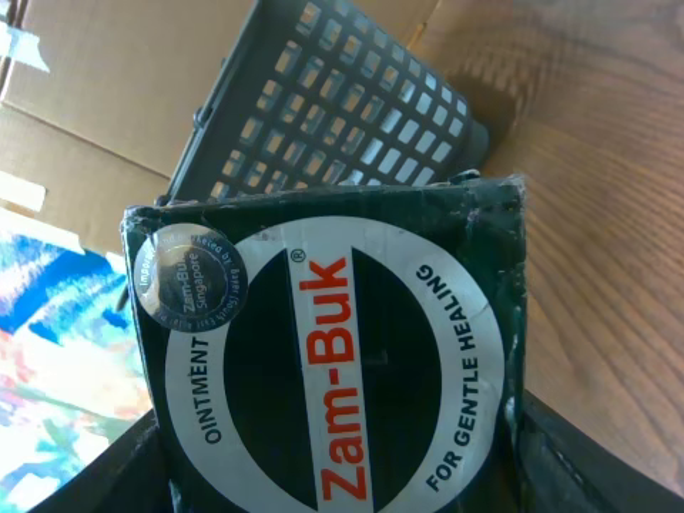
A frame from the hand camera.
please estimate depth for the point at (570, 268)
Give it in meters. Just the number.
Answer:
0.345
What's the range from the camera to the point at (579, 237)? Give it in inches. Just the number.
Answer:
13.8
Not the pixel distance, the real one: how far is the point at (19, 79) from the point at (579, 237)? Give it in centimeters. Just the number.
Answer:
95.9
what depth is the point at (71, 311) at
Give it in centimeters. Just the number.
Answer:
101.6
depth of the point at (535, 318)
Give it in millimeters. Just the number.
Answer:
356
